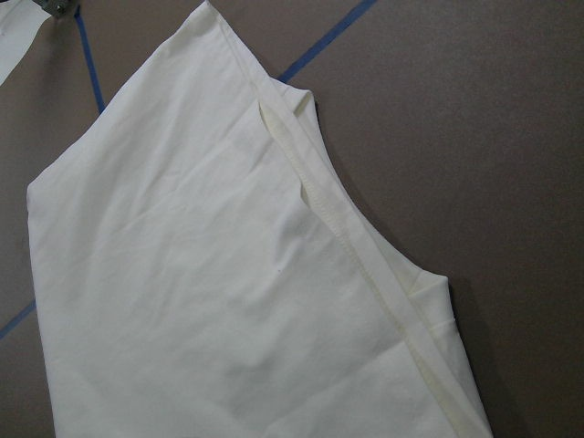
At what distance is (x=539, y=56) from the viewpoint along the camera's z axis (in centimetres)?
23.3

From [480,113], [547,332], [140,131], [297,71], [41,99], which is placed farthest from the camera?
[41,99]

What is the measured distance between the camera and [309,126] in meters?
0.306

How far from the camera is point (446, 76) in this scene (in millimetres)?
260

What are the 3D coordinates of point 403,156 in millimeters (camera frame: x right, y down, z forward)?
(69, -38, 262)

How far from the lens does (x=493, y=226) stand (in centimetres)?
22.4

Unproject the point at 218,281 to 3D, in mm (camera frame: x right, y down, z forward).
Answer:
(-56, 48, 314)

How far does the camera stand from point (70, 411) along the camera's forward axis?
367 mm

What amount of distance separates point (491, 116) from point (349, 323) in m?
0.145

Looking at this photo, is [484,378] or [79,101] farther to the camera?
[79,101]

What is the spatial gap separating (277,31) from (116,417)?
34.1cm

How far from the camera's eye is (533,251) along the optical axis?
211mm

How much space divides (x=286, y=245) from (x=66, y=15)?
0.521m

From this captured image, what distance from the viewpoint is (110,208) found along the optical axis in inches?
16.01

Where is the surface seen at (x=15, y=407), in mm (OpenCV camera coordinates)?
(-275, 188, 416)

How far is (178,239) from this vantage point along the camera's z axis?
34.8 cm

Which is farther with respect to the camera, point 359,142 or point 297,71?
point 297,71

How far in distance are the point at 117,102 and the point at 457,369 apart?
1.360 feet

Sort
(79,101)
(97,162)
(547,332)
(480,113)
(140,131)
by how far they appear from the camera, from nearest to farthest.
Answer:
(547,332)
(480,113)
(140,131)
(97,162)
(79,101)

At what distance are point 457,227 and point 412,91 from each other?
0.094 metres

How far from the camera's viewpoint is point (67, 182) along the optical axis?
1.531 feet

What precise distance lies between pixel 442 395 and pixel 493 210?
0.100m

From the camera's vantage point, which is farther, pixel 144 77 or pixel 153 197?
pixel 144 77
